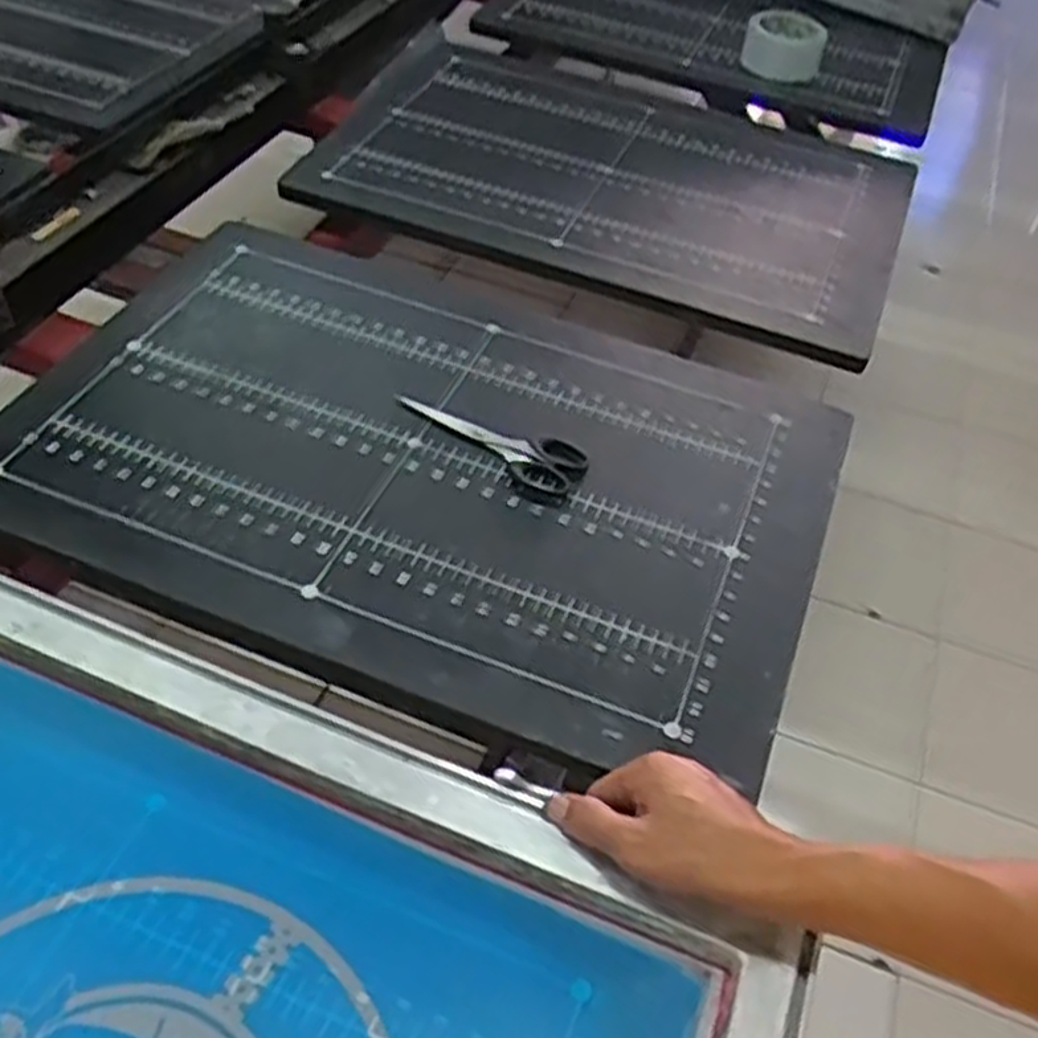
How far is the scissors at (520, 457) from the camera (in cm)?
76.8
